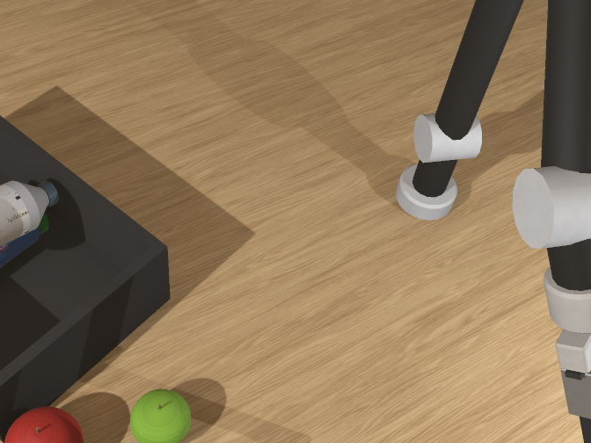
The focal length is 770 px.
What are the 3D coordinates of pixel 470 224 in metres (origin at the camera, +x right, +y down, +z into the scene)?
(0.260, 0.005, 1.138)

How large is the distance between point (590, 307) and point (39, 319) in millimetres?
660

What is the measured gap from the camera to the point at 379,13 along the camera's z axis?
1.411 meters

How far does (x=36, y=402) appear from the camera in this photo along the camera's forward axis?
0.880 meters

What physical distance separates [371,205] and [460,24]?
478 mm

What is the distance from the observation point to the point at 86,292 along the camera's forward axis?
1.003 meters

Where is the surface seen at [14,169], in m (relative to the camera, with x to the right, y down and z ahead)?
(-0.382, -0.071, 1.060)

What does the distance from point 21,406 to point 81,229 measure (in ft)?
0.858

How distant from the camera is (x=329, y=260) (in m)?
1.074

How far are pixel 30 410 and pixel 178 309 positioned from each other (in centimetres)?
22.9

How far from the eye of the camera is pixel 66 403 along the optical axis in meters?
0.916

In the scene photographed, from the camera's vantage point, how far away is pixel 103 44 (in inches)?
50.62

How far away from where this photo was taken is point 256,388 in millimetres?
950

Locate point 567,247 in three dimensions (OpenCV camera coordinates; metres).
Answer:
(0.221, 0.021, 0.623)

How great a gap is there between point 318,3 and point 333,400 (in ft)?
2.530

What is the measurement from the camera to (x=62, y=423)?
0.831 meters

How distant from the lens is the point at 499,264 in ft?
3.611
